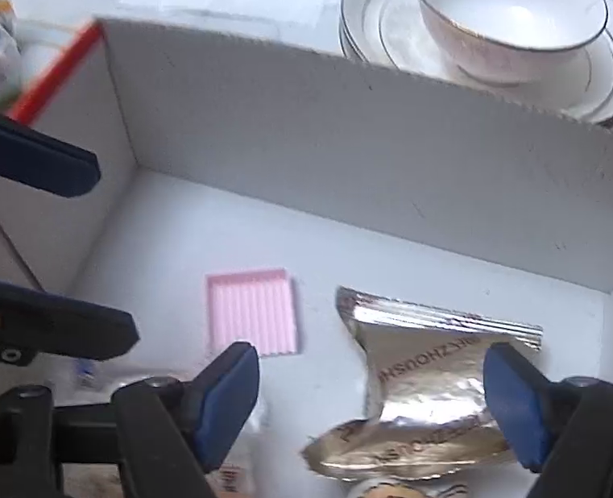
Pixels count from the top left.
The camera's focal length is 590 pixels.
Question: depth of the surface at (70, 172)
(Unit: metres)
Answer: 0.182

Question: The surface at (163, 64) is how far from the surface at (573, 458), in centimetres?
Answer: 25.0

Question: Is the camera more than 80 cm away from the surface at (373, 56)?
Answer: no

